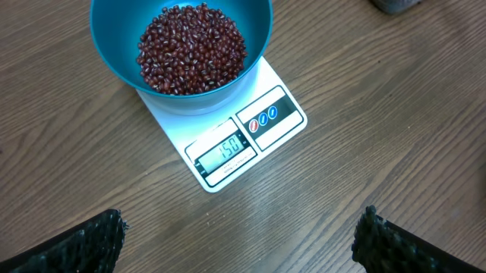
Measured sideways from the fingers, the position of the teal bowl located at (112, 62) is 12.0 cm left.
The sideways correction needed to align the end effector with the scale located at (282, 131) is 4.8 cm right.
The fingertips would draw level with the scale located at (282, 131) after a forward move of 20.4 cm.
The teal bowl located at (112, 62) lies ahead of the gripper tips, along the gripper axis, by 16.1 cm.
The vertical component of the teal bowl located at (112, 62)'s offset from the gripper axis, in the wrist image, is 3.5 cm up.
